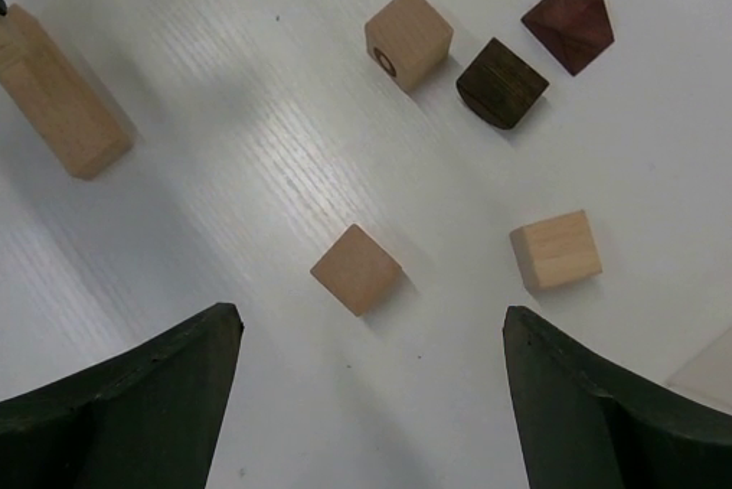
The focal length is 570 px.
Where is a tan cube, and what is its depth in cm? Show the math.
Location: (356, 269)
Opposite edges: (332, 247), (385, 297)
Apparent size = sqrt((385 - 332)**2 + (297 - 247)**2) = 73 px
Physical size ~ 3.3 cm
Distance from the camera = focal length * physical size / apparent size = 570 * 3.3 / 73 = 25.8 cm
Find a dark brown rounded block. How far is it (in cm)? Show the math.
Location: (502, 82)
Opposite edges: (470, 63), (528, 111)
Apparent size = sqrt((528 - 470)**2 + (111 - 63)**2) = 75 px
Physical size ~ 3.6 cm
Distance from the camera = focal length * physical size / apparent size = 570 * 3.6 / 75 = 27.4 cm
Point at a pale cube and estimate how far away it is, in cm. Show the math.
Location: (555, 251)
Opposite edges: (518, 263), (594, 241)
Apparent size = sqrt((594 - 518)**2 + (263 - 241)**2) = 79 px
Physical size ~ 3.6 cm
Distance from the camera = focal length * physical size / apparent size = 570 * 3.6 / 79 = 26.0 cm
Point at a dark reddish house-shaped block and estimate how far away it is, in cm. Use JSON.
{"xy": [569, 29], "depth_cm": 27.4}
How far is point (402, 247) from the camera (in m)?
0.281
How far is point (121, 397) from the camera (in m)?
0.087
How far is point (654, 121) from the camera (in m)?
0.284
